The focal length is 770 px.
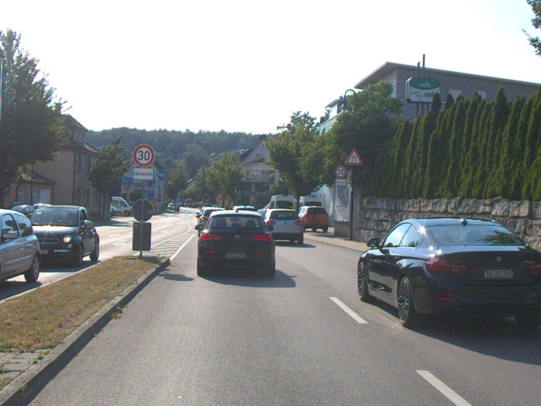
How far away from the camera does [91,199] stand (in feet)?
251

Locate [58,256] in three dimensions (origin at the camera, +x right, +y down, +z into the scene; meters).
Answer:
(-5.21, 1.26, 18.66)

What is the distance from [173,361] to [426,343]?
3.06 m

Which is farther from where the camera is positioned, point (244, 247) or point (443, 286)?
point (244, 247)

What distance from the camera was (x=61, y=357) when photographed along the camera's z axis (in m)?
7.14

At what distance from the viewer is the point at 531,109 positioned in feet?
74.7

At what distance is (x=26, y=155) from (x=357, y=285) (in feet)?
107

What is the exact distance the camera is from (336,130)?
37793 mm

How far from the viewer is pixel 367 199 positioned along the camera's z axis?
118 feet

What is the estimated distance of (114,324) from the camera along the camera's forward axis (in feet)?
32.1

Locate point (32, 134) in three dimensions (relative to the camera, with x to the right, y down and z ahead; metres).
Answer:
(-13.48, -3.70, 42.89)

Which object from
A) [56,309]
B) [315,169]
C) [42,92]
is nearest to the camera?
[56,309]

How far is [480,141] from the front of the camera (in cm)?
2530

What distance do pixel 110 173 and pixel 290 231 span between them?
139 feet

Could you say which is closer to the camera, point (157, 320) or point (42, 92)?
point (157, 320)

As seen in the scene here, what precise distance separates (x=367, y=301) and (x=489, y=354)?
4.46 m

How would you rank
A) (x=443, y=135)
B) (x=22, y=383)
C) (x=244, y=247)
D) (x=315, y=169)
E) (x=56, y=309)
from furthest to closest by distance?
(x=315, y=169)
(x=443, y=135)
(x=244, y=247)
(x=56, y=309)
(x=22, y=383)

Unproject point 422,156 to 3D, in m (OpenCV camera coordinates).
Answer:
(5.90, -1.71, 30.14)

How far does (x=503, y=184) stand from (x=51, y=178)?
5429 cm

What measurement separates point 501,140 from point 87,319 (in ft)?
58.1

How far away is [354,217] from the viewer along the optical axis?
38.2 metres

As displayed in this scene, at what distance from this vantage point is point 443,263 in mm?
9107

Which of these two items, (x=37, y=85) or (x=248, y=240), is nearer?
(x=248, y=240)
